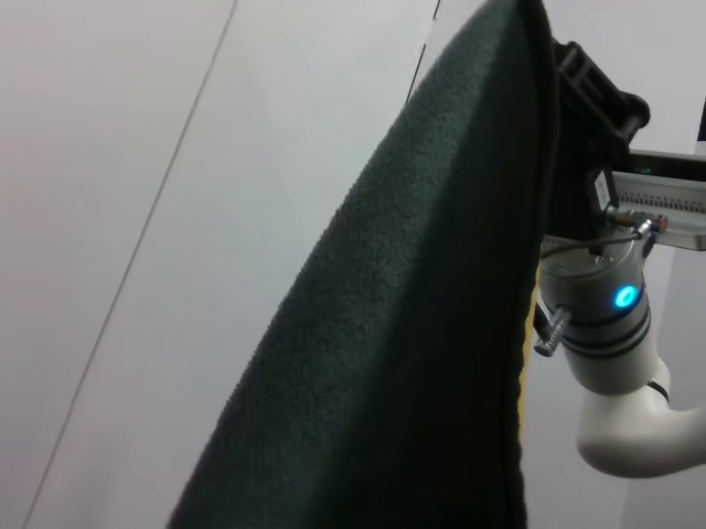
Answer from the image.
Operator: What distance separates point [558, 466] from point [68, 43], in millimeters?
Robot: 671 mm or so.
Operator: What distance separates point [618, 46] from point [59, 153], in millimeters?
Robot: 808 mm or so.
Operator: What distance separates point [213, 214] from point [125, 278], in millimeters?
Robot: 123 mm or so.
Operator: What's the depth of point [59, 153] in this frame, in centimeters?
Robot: It's about 49.3 cm away.
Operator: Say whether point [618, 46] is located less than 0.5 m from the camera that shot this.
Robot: no
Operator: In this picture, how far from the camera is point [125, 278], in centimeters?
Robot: It's about 57.0 cm away.
